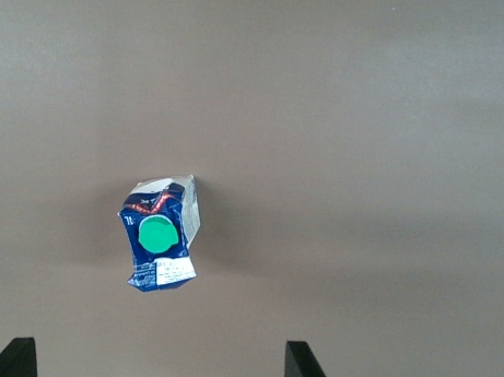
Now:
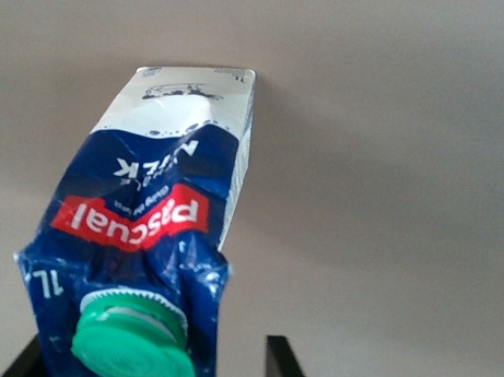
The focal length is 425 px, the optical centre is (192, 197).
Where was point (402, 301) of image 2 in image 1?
[308, 291]
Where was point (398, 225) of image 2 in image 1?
[287, 242]
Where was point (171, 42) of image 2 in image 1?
[152, 168]
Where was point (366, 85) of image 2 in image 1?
[246, 172]
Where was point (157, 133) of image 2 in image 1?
[154, 191]
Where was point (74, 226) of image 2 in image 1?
[133, 208]
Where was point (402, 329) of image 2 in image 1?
[317, 312]
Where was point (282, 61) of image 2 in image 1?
[205, 168]
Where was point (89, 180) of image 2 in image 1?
[133, 202]
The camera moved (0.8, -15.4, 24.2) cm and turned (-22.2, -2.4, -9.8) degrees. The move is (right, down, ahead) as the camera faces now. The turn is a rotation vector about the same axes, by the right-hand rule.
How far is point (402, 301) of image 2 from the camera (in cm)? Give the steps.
In image 1: (308, 291)
Lens distortion: small
Corrected for the turn = (308, 291) rotated by (22.2, 2.4, 9.8) degrees = (322, 145)
Parallax in y = 145 - 301 = -156 px
Pixels from centre = 145 - 197 = -52 px
Depth = (focal length · move down - pixels from centre · move ahead) / parallax = (425 · (-15.4) - (-52) · 24.2) / (-156) = (-6545 - (-1258.4)) / (-156) = -5286.6 / (-156) = 33.9 cm
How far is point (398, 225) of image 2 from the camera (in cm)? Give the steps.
In image 1: (287, 242)
Lens distortion: small
Corrected for the turn = (287, 242) rotated by (22.2, 2.4, 9.8) degrees = (314, 92)
Parallax in y = 92 - 225 = -133 px
Pixels from centre = 92 - 197 = -105 px
Depth = (focal length · move down - pixels from centre · move ahead) / parallax = (425 · (-15.4) - (-105) · 24.2) / (-133) = (-6545 - (-2541)) / (-133) = -4004 / (-133) = 30.1 cm
